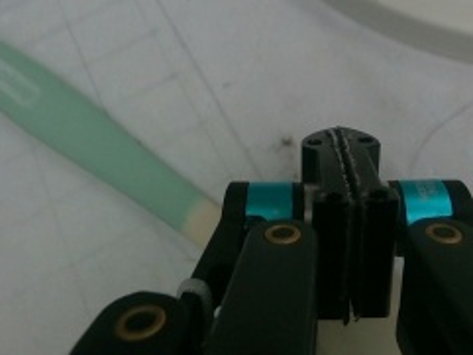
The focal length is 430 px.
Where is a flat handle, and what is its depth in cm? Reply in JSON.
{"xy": [61, 126], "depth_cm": 12.8}
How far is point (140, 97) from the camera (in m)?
0.130
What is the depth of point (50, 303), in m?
0.108
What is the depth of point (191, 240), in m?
0.111
